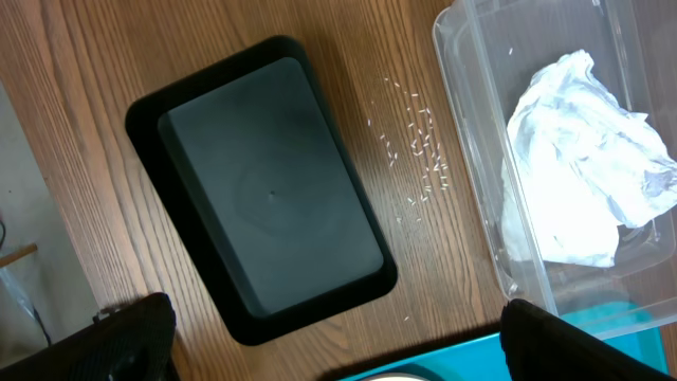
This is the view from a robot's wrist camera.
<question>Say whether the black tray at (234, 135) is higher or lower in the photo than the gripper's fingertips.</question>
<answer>The black tray at (234, 135) is higher in the photo.</answer>
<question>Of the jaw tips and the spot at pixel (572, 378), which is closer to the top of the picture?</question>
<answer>The jaw tips are closer to the top edge than the spot at pixel (572, 378).</answer>
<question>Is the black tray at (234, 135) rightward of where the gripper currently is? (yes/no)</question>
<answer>no</answer>
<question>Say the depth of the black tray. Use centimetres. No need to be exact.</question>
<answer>I'd say 36 cm.</answer>
